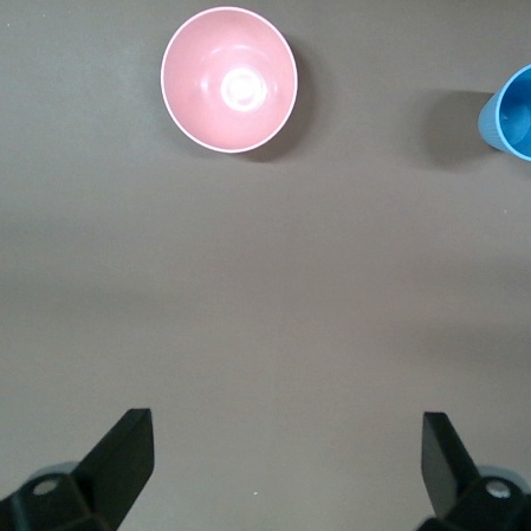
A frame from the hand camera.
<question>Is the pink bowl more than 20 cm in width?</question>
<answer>no</answer>
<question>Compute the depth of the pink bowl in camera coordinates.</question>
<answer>The camera is 48.8 cm from the pink bowl.</answer>
